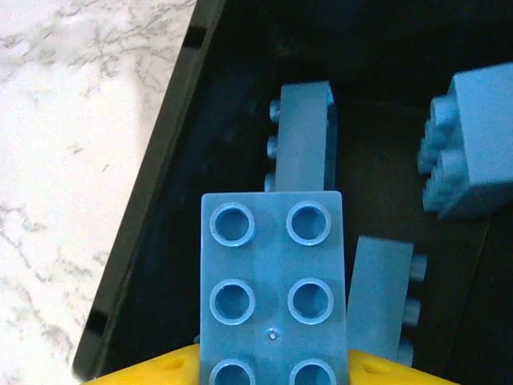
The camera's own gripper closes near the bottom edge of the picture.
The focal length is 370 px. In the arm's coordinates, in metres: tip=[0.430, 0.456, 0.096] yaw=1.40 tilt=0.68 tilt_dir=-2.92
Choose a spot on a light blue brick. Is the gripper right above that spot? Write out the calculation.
Light blue brick: pixel (273, 297)
Going straight down, the gripper lands at: (275, 367)
Offset right in the picture ≈ 0.005 m
Offset up in the picture ≈ 0.017 m
Picture right, in the arm's axes = (cos(yaw), sin(yaw)) = (cos(1.40), sin(1.40)) = (0.170, 0.985)
Picture up, in the arm's axes = (-sin(yaw), cos(yaw)) = (-0.985, 0.170)
Move = offset right * picture right + offset up * picture up = 0.005 * (0.170, 0.985) + 0.017 * (-0.985, 0.170) = (-0.016, 0.008) m
New position = tip + move = (0.430, 0.456) + (-0.016, 0.008) = (0.414, 0.464) m
Distance to move = sqrt((-0.016)^2 + 0.008^2) = 0.018 m
Lined up (within 0.02 m)? 0.018 < 0.02, so yes
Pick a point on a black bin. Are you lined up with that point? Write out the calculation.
Black bin: pixel (152, 232)
Going straight down, the gripper lands at: (275, 367)
Offset right in the picture ≈ -0.038 m
Offset up in the picture ≈ 0.036 m
Picture right, in the arm's axes = (cos(yaw), sin(yaw)) = (cos(1.40), sin(1.40)) = (0.170, 0.985)
Picture up, in the arm's axes = (-sin(yaw), cos(yaw)) = (-0.985, 0.170)
Move = offset right * picture right + offset up * picture up = -0.038 * (0.170, 0.985) + 0.036 * (-0.985, 0.170) = (-0.042, -0.031) m
New position = tip + move = (0.430, 0.456) + (-0.042, -0.031) = (0.388, 0.425) m
Distance to move = sqrt((-0.042)^2 + (-0.031)^2) = 0.052 m
Lined up (within 0.02 m)? 0.052 >= 0.02, so no
